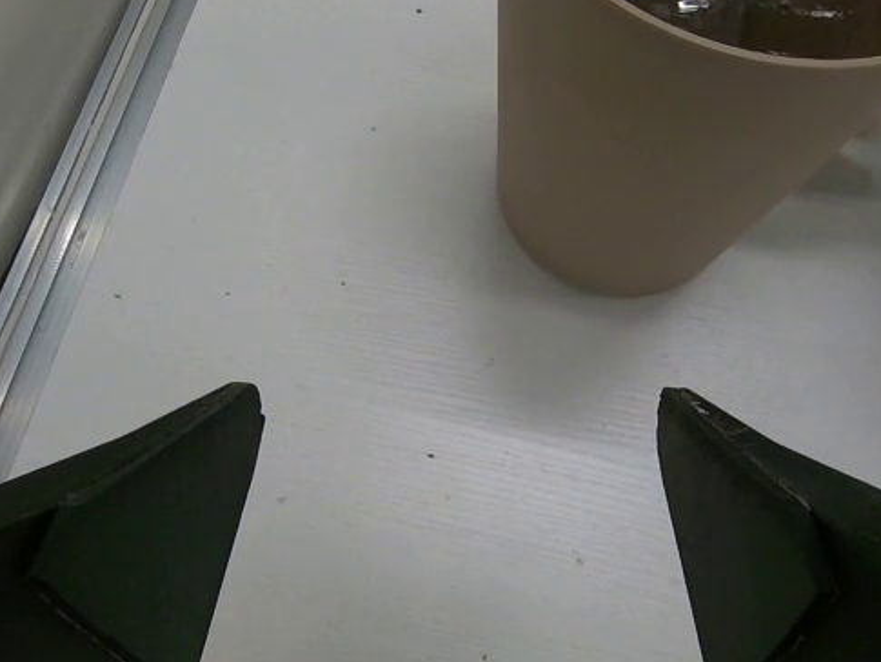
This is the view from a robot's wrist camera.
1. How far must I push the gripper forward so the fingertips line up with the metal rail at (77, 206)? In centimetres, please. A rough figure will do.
27 centimeters
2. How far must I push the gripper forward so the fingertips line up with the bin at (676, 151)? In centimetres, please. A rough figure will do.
14 centimeters
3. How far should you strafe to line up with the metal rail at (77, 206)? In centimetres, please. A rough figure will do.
26 centimeters left
